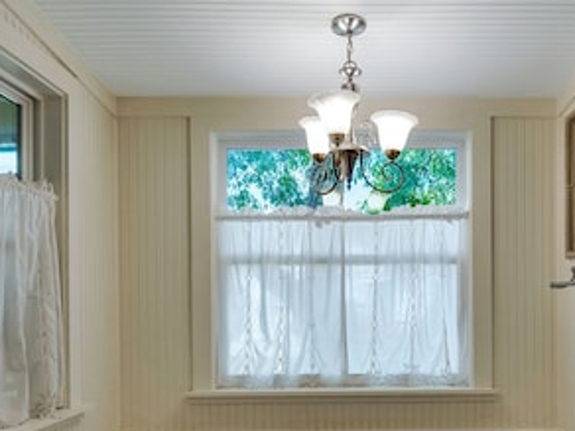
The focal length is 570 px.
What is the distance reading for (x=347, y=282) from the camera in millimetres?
2869

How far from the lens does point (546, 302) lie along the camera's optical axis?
2726mm

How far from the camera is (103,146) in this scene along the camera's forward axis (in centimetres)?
297

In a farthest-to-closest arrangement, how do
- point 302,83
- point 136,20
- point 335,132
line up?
point 302,83 → point 136,20 → point 335,132

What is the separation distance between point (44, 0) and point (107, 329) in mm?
1386

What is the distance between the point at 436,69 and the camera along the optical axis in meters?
2.62

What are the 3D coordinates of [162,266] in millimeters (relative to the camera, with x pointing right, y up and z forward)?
(-608, -275, 2990)

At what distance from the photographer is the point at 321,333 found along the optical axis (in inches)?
112

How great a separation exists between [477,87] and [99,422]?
7.80 ft

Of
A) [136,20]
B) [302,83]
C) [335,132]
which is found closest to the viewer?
[335,132]

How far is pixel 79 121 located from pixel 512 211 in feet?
6.69

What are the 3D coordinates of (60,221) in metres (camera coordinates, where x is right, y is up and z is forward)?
(-0.89, -0.05, 2.49)

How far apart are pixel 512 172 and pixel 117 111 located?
1993 millimetres

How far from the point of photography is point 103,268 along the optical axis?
2.85m

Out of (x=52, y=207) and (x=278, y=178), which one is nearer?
(x=52, y=207)

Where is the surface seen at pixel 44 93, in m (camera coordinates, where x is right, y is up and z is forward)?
(-0.94, 0.46, 2.56)

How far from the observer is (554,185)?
280 cm

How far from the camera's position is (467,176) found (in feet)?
9.48

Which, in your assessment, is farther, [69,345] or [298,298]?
[298,298]

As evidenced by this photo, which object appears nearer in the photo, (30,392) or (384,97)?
(30,392)

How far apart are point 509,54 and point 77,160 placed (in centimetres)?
187

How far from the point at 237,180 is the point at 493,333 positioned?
154cm

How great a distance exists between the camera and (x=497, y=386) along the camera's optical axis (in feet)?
8.78
